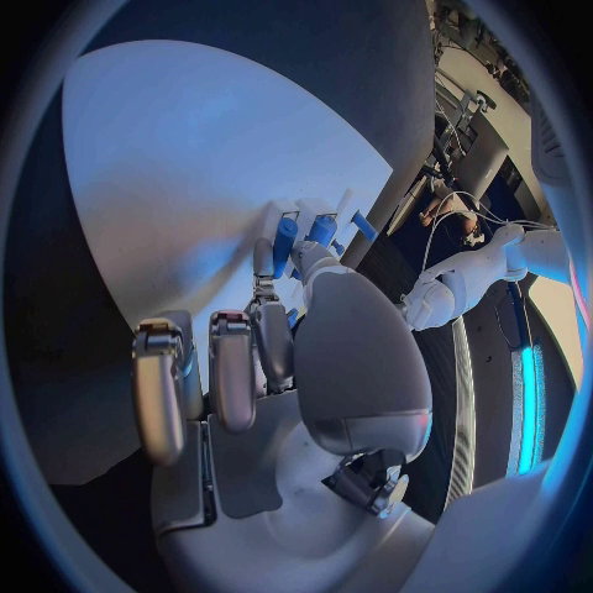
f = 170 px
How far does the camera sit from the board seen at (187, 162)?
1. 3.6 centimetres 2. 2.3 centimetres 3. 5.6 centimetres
3
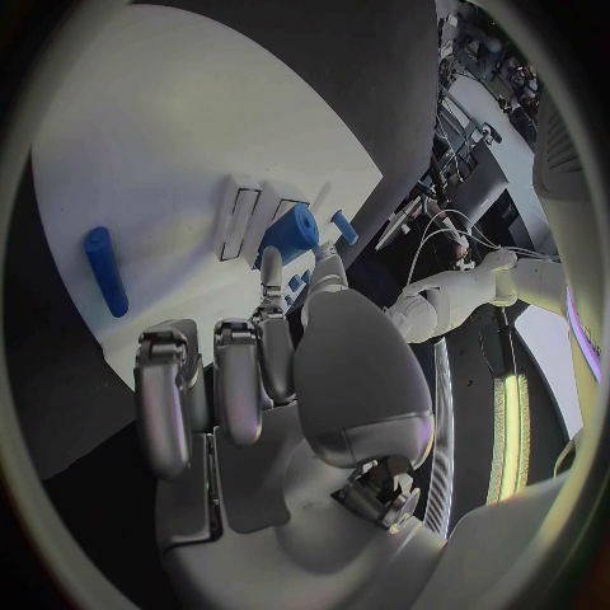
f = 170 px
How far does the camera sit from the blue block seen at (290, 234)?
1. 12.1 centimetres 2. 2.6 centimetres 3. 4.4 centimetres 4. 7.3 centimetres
1
